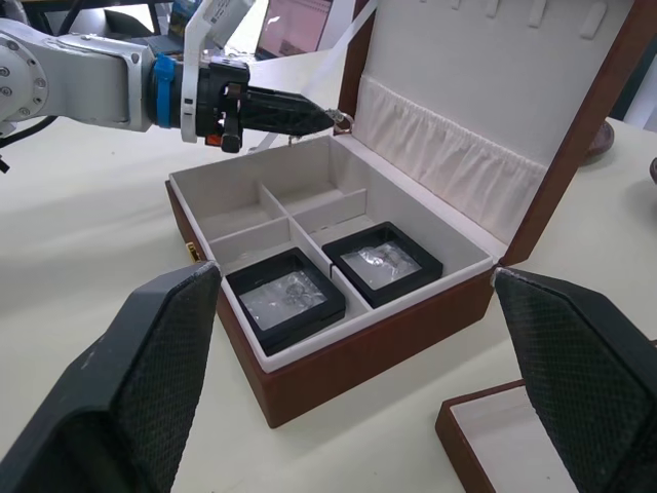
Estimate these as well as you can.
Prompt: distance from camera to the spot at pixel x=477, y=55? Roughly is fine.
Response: 28 centimeters

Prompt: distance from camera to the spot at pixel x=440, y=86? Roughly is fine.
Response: 31 centimeters

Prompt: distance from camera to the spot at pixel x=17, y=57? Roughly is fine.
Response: 25 centimeters

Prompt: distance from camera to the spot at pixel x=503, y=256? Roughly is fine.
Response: 26 centimeters

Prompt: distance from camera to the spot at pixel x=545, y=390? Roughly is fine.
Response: 8 centimeters

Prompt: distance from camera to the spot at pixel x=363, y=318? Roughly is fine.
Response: 22 centimeters

